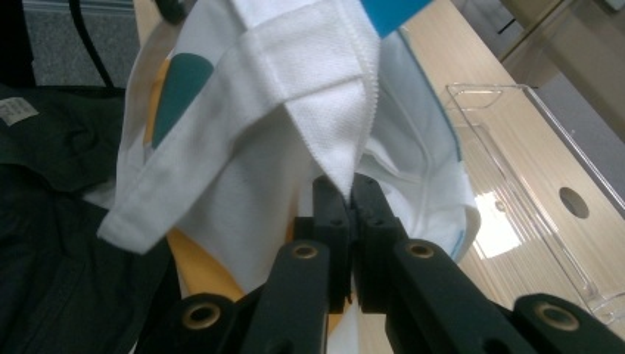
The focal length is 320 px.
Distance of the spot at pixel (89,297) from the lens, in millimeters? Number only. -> 288
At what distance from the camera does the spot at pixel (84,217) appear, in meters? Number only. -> 0.319
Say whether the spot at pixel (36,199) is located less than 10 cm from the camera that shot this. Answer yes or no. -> no
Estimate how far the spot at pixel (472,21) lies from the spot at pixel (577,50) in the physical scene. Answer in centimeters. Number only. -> 97.1
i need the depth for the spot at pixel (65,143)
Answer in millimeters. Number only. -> 344
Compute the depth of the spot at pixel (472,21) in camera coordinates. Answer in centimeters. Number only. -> 221.7
